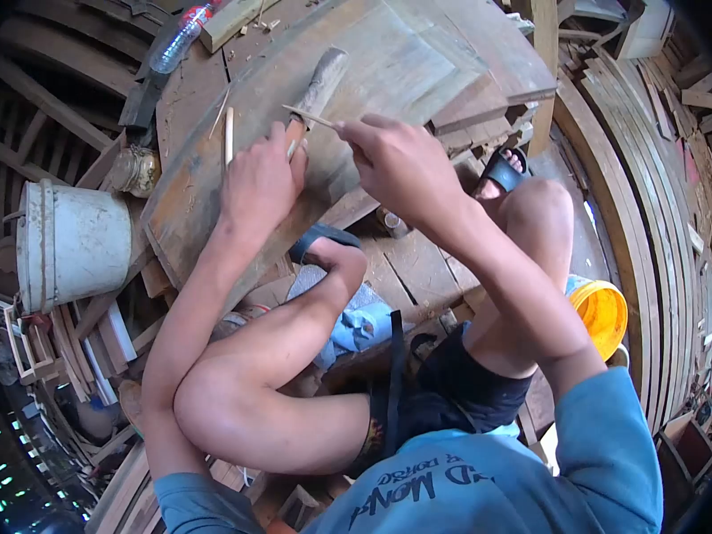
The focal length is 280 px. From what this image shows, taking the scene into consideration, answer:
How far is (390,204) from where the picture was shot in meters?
0.226

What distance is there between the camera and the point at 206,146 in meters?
0.339

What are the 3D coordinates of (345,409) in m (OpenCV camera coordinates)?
(-0.013, 0.202, 0.352)

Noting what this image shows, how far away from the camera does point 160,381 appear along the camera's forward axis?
212 mm

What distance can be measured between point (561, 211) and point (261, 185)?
328 millimetres

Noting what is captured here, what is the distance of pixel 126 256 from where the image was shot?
47.1 centimetres

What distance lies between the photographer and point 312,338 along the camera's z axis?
14.18 inches

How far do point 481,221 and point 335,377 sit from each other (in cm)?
46.1

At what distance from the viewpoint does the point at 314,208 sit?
32.1 cm

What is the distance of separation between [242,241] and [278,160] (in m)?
0.087

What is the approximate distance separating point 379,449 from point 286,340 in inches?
9.80

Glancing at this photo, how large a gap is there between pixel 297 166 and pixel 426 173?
14.0cm

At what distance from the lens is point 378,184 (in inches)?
8.49

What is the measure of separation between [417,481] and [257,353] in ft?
0.706

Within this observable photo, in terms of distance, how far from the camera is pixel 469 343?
37.5 centimetres

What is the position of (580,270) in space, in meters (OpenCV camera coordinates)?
(0.908, 0.009, 0.829)

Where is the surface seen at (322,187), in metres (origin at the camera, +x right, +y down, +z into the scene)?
(-0.038, -0.094, 0.312)

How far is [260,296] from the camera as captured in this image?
1089 millimetres
